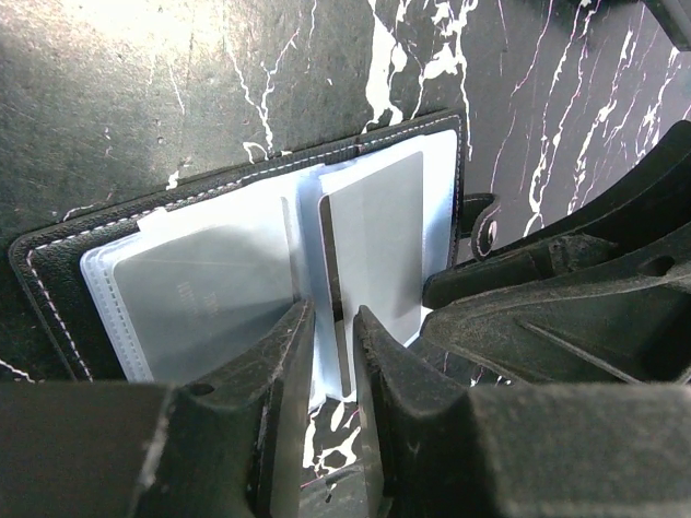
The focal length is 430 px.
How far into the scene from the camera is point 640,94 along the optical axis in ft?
0.962

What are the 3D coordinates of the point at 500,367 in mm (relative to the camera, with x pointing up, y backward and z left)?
(-41, -163, -59)

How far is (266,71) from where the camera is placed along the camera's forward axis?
11.9cm

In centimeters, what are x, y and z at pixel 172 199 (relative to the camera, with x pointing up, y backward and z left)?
(1.6, -11.3, 4.6)

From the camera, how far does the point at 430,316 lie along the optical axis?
16.6cm

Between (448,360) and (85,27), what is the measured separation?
22.0 cm

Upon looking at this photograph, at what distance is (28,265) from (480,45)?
0.173 metres

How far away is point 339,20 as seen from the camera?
129mm

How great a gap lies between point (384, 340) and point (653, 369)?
0.339ft

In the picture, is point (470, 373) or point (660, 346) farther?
point (470, 373)

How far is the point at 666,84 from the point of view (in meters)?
0.319

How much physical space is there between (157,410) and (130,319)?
3.42 inches

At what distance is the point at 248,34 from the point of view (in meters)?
0.113

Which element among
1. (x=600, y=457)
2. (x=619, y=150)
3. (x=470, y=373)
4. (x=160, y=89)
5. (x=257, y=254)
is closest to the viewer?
(x=600, y=457)

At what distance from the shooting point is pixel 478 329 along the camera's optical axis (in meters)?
0.161

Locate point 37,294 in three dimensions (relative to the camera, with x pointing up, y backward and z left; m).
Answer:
(-0.009, -0.100, 0.074)

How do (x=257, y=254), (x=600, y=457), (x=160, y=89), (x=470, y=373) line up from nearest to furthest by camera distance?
(x=600, y=457), (x=160, y=89), (x=257, y=254), (x=470, y=373)

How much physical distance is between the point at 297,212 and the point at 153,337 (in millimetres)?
56

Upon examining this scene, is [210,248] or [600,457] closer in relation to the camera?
[600,457]

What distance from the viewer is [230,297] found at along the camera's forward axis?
0.127m

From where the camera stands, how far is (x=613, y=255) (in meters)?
0.169

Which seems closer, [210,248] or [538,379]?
[210,248]

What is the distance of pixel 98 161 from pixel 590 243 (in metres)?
0.171
